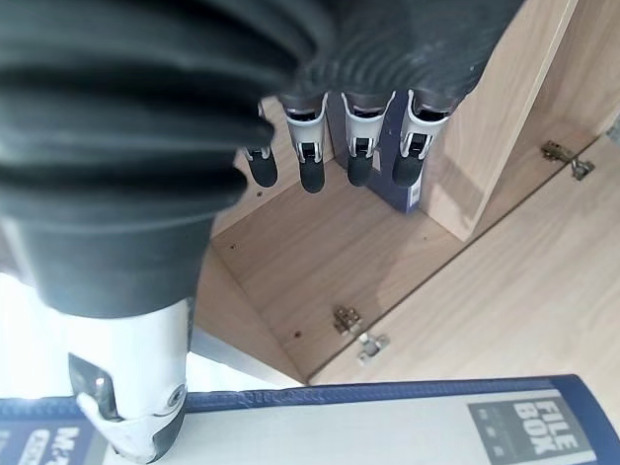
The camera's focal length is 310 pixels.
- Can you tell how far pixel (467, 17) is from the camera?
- About 6.7 centimetres
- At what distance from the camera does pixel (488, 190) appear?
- About 47.9 centimetres
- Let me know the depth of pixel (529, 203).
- About 61.5 centimetres
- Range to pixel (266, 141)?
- About 7.1 centimetres
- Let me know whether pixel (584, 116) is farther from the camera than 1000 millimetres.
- No
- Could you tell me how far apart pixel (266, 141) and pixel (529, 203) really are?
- About 69.3 centimetres
